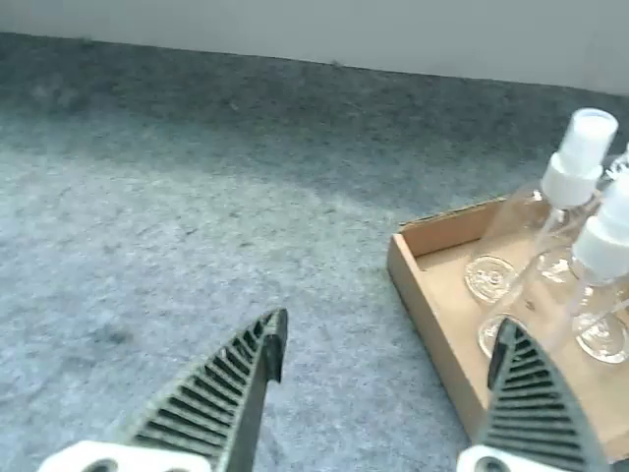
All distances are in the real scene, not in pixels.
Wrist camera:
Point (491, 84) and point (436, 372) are 0.291 metres apart.
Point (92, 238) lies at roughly 0.317 metres from the camera.
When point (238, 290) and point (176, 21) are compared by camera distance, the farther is point (176, 21).
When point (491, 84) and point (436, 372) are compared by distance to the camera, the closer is point (436, 372).
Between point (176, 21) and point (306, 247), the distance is 0.258 metres.
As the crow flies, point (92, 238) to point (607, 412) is 0.357 metres.
